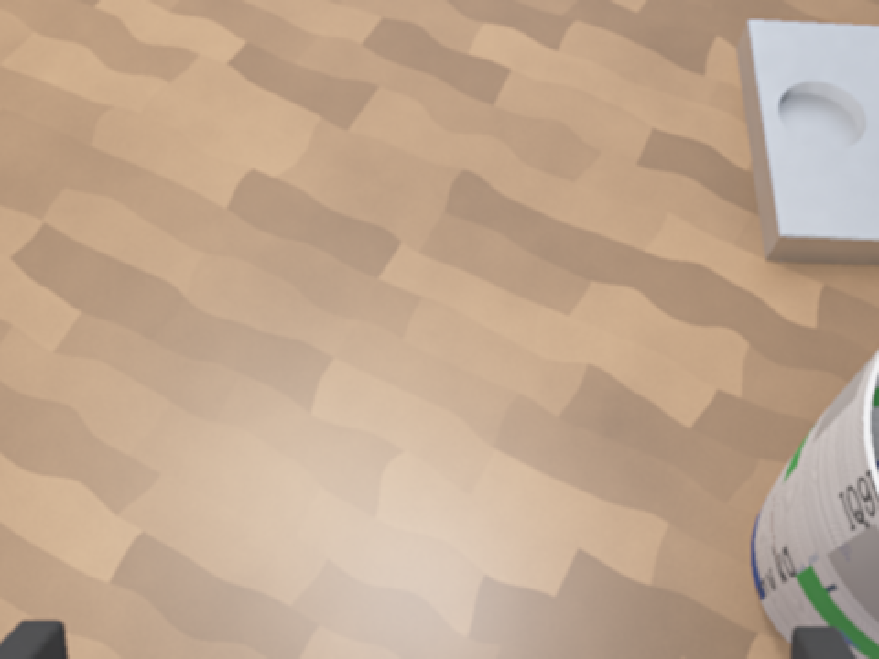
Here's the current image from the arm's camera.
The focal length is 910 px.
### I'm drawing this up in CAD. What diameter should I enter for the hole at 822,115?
3 cm

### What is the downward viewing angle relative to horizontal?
63°

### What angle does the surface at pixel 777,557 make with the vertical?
6°

